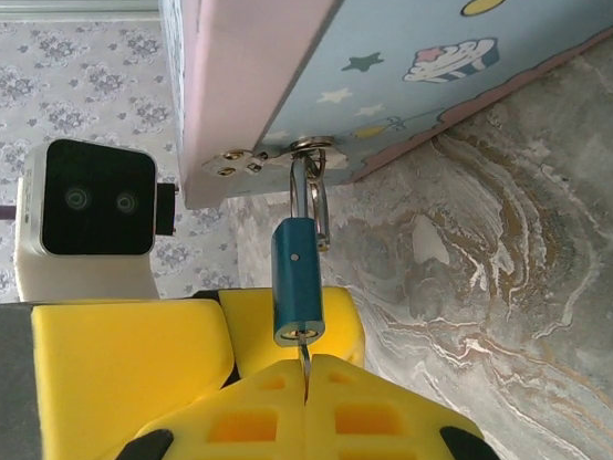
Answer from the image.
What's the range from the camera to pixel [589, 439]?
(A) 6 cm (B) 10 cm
B
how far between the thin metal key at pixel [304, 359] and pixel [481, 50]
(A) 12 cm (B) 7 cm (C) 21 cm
B
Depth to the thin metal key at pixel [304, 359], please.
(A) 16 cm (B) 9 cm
B
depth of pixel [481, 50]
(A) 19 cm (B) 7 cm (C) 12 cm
B
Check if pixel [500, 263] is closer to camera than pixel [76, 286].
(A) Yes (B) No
A
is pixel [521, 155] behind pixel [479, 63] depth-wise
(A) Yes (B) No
A
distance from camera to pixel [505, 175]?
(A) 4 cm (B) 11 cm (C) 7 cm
B
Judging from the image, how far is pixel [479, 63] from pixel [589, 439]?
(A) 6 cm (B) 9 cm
B
